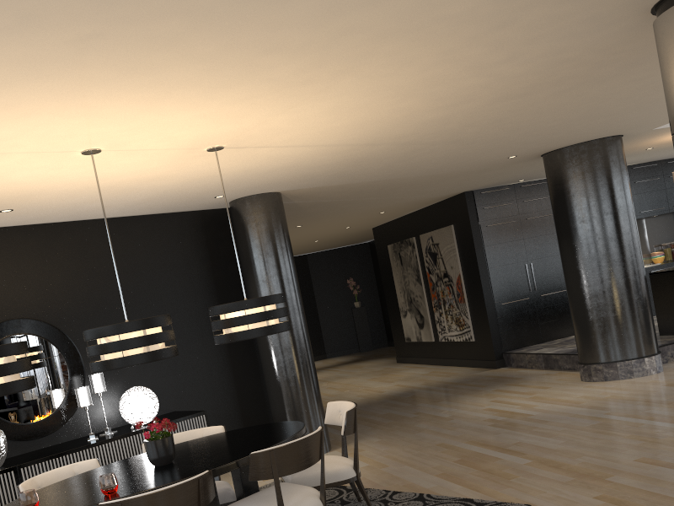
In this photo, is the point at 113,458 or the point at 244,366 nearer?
the point at 113,458

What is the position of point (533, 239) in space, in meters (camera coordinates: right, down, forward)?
(3.05, -0.20, 11.72)

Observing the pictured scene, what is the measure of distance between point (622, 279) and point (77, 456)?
6102mm

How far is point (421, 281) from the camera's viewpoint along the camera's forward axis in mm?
13156

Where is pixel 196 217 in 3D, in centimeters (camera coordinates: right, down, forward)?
(-147, -37, 782)

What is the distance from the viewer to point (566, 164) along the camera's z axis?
873 centimetres

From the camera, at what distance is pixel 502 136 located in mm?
7105

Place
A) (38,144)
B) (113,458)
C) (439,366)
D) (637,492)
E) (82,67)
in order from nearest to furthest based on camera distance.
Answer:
(82,67), (38,144), (637,492), (113,458), (439,366)

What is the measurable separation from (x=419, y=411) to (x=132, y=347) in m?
5.29

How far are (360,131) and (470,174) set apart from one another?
4238mm

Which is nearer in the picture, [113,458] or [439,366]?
[113,458]

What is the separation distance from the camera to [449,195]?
11.5m

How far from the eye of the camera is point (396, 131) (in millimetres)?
5867

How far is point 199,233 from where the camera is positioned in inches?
307

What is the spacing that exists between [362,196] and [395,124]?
153 inches

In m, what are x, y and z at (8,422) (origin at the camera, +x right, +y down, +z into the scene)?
(-2.81, 1.44, 6.18)

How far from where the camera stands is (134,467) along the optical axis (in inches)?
180

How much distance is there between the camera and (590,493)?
15.6ft

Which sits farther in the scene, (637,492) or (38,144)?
(637,492)

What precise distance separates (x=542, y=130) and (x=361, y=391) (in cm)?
574

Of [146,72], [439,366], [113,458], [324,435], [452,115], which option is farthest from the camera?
[439,366]

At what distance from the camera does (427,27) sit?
3.61m

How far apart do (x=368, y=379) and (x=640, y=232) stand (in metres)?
5.42
